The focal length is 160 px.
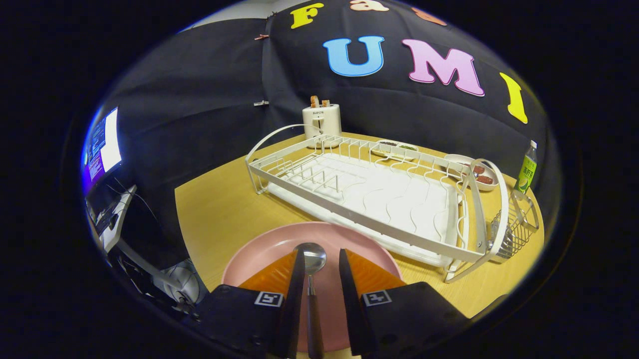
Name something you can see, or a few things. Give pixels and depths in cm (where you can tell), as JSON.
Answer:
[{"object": "bench", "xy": [214, 209], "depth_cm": 30.9}, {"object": "empty dish rack", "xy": [359, 199], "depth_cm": 30.1}, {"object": "spoon", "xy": [311, 279]}, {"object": "pink plate", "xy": [259, 252], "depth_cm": 20.4}]

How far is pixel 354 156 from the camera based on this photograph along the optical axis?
503mm

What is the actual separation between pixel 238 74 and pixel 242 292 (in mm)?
1131

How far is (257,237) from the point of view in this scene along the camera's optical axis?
0.208 metres

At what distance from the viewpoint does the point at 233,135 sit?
32.78 inches

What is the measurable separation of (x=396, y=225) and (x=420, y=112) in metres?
0.622

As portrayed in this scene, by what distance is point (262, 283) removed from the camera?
0.084m

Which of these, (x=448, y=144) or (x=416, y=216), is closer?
(x=416, y=216)

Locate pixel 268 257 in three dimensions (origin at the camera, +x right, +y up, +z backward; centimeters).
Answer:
(-7.9, -11.6, -20.1)

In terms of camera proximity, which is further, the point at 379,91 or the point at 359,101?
the point at 359,101

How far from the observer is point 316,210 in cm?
27.5

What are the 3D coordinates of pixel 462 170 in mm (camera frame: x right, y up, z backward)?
(295, 37, -257)

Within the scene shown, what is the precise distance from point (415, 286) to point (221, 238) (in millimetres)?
292

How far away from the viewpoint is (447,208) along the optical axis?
0.241 m

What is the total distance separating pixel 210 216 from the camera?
0.288 meters

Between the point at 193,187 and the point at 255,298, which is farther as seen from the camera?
the point at 193,187

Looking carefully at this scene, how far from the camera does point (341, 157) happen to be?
0.477 meters

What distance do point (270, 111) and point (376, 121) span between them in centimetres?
67.2
